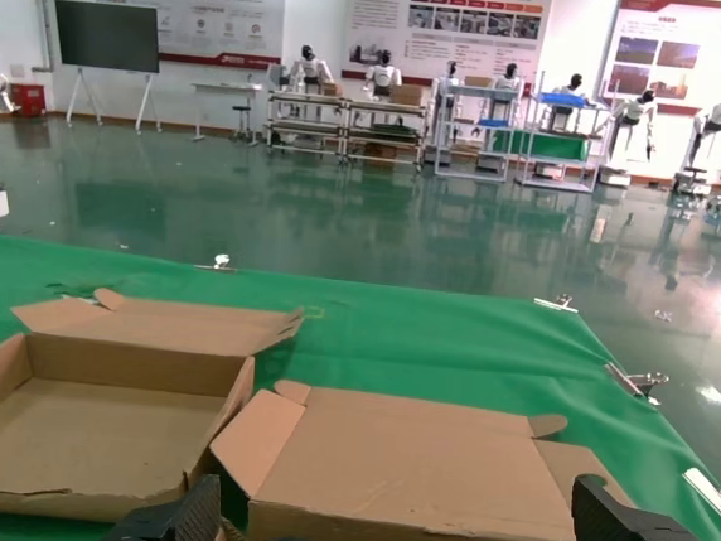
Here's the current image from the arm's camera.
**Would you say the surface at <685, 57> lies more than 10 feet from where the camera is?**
yep

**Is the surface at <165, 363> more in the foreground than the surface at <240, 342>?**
yep

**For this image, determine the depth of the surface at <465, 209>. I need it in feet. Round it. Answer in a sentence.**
It's about 15 feet away.

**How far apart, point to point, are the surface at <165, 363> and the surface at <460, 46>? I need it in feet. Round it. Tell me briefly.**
Best guess: 20 feet.

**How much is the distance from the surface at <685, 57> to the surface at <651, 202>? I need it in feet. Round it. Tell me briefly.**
About 5 feet.

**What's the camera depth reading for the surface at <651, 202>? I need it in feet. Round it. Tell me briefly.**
18 feet, roughly.

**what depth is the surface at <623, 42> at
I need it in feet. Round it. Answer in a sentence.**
The camera is 18 feet from the surface at <623, 42>.

